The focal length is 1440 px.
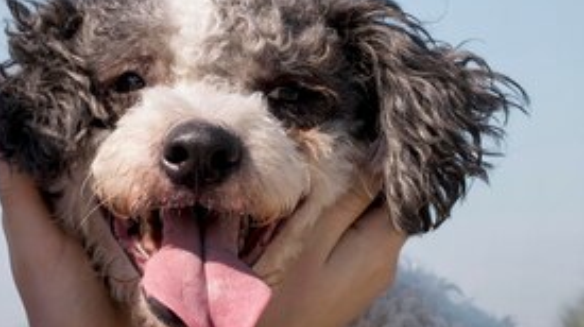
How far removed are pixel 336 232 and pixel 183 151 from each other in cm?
38

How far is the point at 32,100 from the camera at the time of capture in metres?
3.11

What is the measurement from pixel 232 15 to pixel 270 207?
514 millimetres

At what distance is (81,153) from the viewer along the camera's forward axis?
3.10m

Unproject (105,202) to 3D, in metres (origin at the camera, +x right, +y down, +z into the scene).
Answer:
(-0.39, 0.08, 2.98)

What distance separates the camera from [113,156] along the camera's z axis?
2960 mm

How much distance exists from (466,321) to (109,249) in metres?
0.88

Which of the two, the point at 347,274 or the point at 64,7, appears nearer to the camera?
the point at 347,274

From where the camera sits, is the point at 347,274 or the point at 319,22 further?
the point at 319,22

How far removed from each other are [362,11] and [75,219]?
860 millimetres

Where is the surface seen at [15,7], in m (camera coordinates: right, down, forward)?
(-0.65, -0.37, 3.38)

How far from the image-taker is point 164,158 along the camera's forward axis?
2885 millimetres

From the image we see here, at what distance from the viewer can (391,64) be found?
3290mm

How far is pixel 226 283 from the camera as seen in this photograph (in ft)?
9.49

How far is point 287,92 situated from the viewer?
10.8 feet

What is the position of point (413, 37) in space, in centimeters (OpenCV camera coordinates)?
(28, -29, 339)

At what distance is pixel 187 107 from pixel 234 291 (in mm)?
439

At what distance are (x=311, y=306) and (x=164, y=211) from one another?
1.30 feet

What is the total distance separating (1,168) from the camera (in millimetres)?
3079

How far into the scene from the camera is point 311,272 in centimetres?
287
